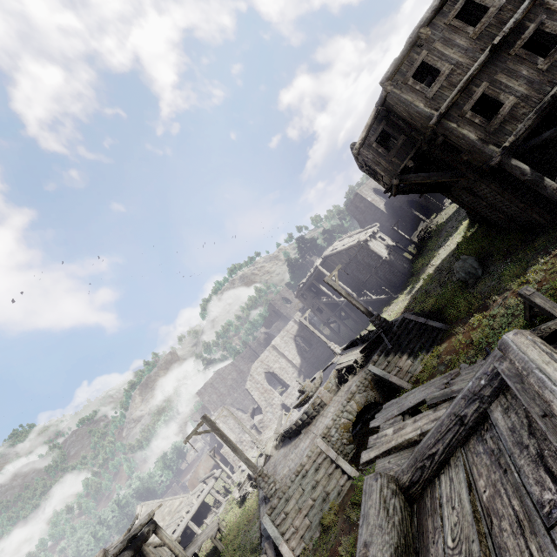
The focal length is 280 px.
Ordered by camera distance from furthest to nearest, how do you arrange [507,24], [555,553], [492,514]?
[507,24] → [492,514] → [555,553]

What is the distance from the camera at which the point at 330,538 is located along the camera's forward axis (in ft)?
31.7

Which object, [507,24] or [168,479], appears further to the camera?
[168,479]

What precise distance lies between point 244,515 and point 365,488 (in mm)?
20839

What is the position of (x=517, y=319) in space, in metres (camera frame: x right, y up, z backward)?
(8.06, -1.40, -9.40)

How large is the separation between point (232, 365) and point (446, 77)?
2200 inches

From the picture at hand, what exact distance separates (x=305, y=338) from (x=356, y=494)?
102ft

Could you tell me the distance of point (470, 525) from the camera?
6.60ft

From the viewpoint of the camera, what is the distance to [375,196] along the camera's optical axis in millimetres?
43438

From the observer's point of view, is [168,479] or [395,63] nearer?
[395,63]

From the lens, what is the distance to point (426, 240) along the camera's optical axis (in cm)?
3381

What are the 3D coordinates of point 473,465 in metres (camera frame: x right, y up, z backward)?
(1.69, -1.62, -2.42)

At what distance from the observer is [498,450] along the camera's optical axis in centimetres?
224

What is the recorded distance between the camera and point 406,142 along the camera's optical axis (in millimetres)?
14016

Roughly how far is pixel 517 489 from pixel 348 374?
52.5 ft

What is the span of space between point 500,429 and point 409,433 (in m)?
2.81

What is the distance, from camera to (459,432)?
2695 millimetres

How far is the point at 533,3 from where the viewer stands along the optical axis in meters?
9.91

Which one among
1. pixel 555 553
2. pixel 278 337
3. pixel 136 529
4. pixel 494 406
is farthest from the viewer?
pixel 278 337

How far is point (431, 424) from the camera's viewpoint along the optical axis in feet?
14.6

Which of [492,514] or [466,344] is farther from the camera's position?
[466,344]

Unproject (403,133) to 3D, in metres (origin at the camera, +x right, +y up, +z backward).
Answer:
(6.29, 7.30, -14.03)

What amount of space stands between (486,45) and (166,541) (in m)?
28.6
